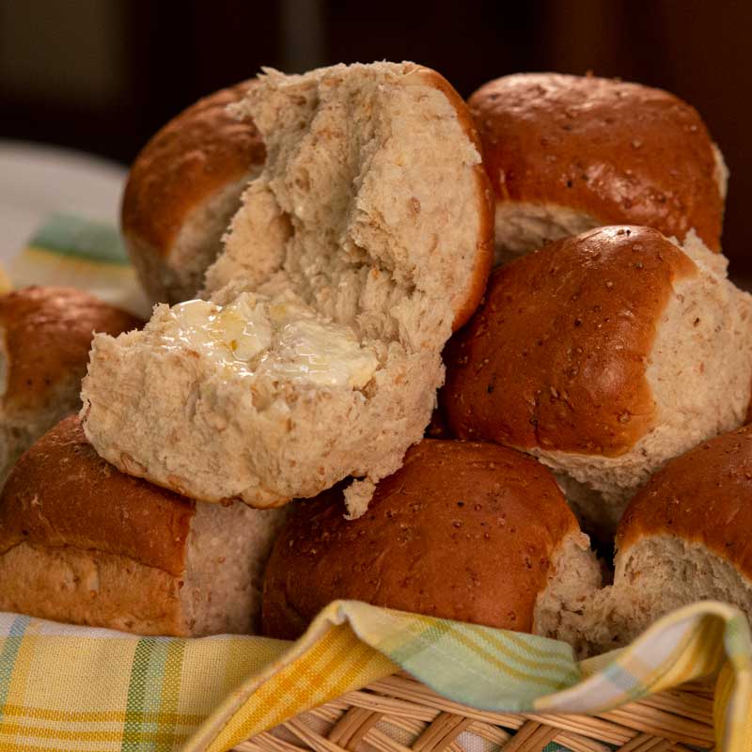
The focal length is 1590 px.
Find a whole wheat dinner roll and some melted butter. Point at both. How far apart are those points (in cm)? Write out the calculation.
Whole wheat dinner roll: at (311, 300), depth ≈ 32.4 cm
Melted butter: at (271, 341), depth ≈ 30.9 cm
Gap in the image plane ≈ 1.1 cm
Depth gap = 32.4 - 30.9 = 1.5 cm
Distance = √(gap in the image plane² + depth gap²) = √(1.1² + 1.5²) = 1.9 cm
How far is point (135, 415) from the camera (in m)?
0.305
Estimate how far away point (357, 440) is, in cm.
29.8
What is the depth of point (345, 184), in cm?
32.7
